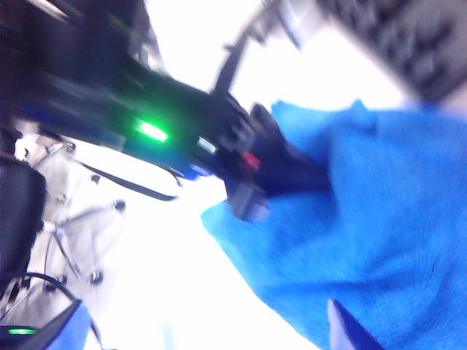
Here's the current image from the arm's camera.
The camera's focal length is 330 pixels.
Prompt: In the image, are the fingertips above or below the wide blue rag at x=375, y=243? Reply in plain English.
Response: The fingertips appear below the wide blue rag at x=375, y=243 in the image.

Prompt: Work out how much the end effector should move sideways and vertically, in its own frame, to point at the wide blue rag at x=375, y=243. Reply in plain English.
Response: Shift 87 mm to the right and 54 mm down.

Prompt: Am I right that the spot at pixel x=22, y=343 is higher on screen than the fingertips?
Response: No.

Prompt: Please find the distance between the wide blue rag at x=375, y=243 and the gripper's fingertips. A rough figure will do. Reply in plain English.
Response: It's 132 mm.

